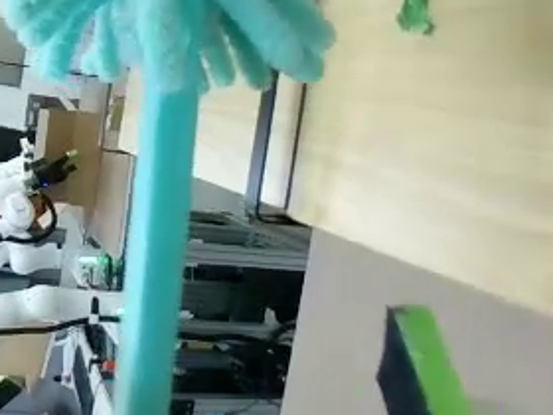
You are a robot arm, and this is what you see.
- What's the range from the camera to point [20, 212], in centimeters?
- 224.2 cm
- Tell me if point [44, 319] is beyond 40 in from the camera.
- yes
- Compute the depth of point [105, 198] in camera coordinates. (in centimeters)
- 229.7 cm
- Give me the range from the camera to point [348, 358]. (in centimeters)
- 92.6 cm
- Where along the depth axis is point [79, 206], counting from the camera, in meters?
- 2.513 m
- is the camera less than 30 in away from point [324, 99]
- yes
